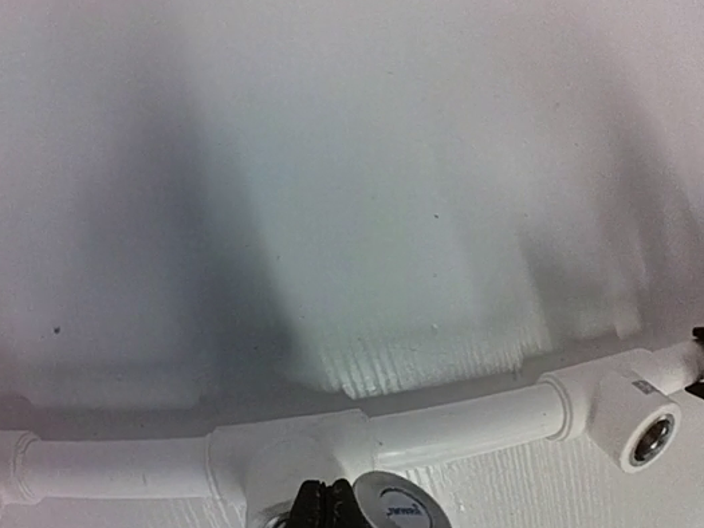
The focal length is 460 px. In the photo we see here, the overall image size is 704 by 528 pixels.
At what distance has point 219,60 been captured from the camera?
0.197 m

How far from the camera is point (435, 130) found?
210 mm

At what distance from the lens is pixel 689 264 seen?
0.760ft

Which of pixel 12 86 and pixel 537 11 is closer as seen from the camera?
pixel 12 86

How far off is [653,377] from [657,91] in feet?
0.598

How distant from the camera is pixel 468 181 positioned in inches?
8.30

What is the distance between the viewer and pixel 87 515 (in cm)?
17.0

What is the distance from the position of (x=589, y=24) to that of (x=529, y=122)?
0.096 meters

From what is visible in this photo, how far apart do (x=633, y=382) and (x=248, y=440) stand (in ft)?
0.539

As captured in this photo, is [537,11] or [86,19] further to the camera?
[537,11]

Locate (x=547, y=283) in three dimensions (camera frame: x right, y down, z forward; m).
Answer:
(0.097, 0.010, 0.213)

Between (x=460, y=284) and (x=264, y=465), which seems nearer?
(x=264, y=465)

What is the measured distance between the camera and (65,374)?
0.575 ft

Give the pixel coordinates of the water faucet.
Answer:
[405,525]

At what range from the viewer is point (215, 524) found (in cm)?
18.0

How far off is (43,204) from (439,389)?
0.669 feet

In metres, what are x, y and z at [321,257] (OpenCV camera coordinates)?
(-0.013, -0.003, 0.197)

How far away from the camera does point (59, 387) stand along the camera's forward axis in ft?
0.571
